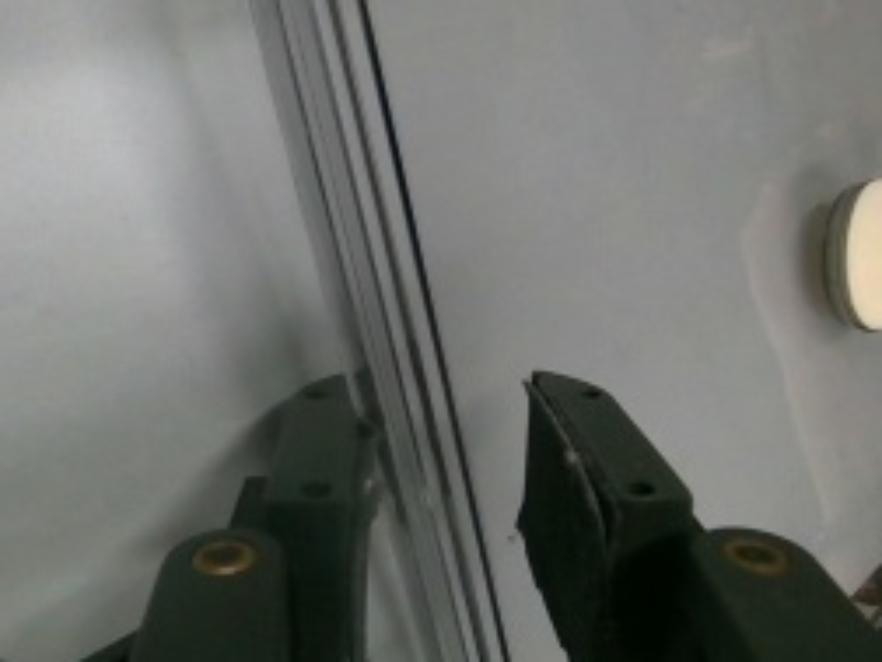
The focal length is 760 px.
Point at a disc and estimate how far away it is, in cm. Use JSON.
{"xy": [869, 253], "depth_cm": 18.7}
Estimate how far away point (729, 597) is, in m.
0.06
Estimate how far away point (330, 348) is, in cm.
9.2
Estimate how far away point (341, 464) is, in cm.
7.6
